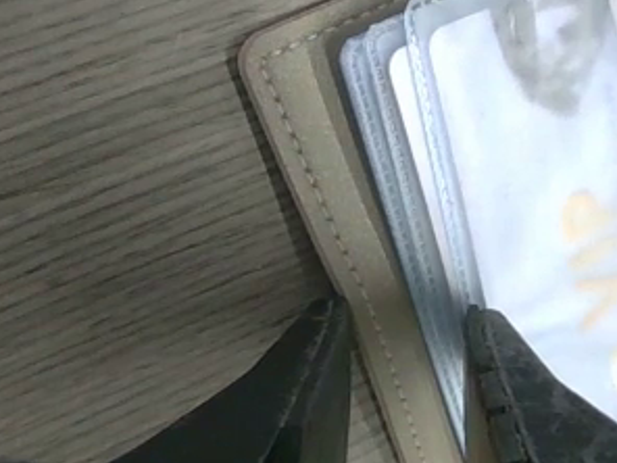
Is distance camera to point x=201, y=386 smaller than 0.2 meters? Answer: yes
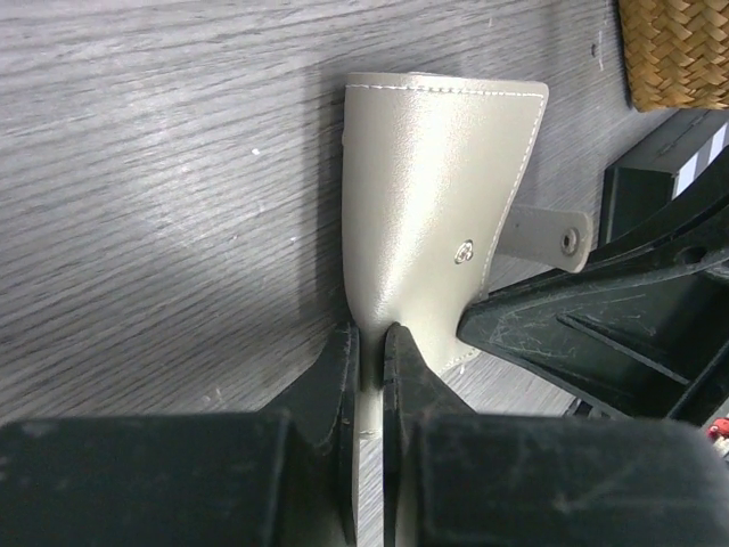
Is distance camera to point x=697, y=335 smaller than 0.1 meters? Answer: no
